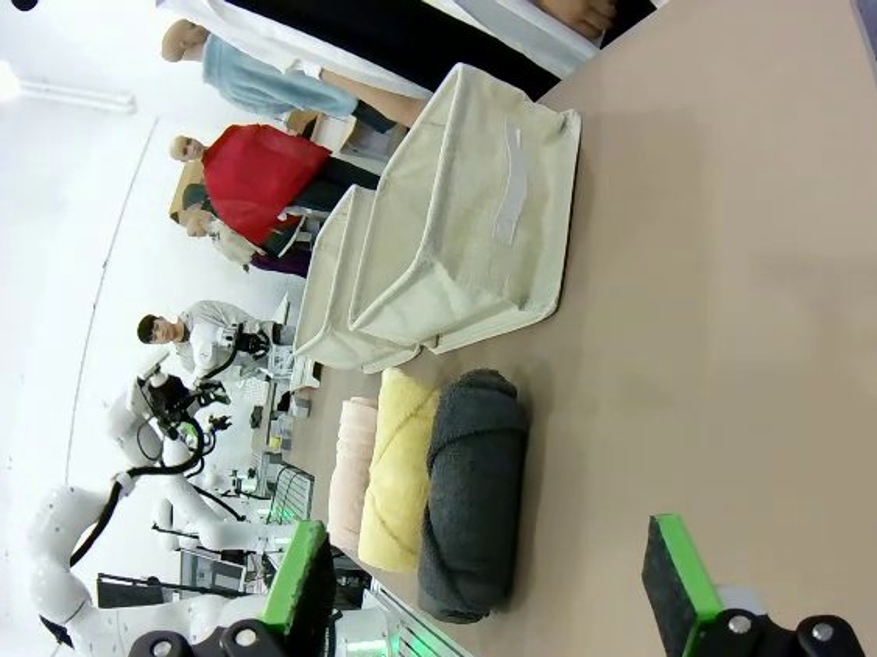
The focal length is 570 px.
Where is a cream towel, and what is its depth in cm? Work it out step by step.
Position in the image: (359, 421)
Edges: (339, 546), (362, 398)
Size in pixels = √((362 - 339)² + (546 - 398)²) = 150 px
True size ≈ 21.4 cm
Distance from the camera = focal length × true size / size in pixels = 570 × 21.4 / 150 = 81.3 cm
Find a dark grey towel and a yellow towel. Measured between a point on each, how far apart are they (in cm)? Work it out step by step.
Dark grey towel: pixel (479, 427), depth ≈ 45.5 cm
Yellow towel: pixel (407, 404), depth ≈ 61.4 cm
Offset across the image ≈ 8.5 cm
Depth offset = 61.4 - 45.5 = 15.9 cm
Total distance = √(offset across the image² + depth offset²) = √(8.5² + 15.9²) = 18.0 cm
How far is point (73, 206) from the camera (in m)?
4.370
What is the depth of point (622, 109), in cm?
46.2
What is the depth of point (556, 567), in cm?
42.5
